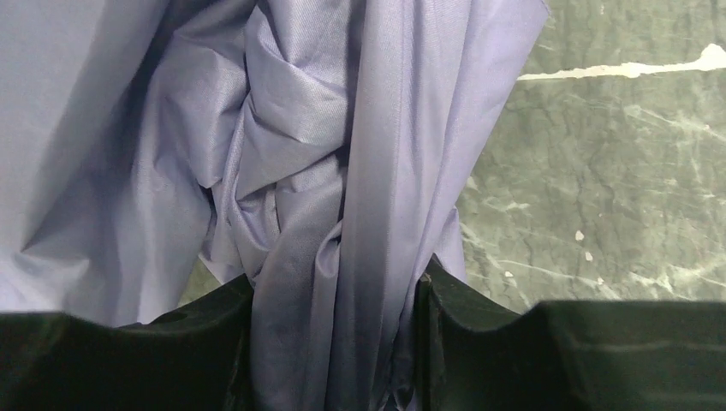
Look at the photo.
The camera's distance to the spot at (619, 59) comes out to 153 millimeters.
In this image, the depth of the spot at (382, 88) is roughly 77 millimeters.
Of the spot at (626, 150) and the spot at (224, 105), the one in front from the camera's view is the spot at (224, 105).
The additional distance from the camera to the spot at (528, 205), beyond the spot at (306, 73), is 79 millimeters.
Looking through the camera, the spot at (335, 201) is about 87 millimeters away.
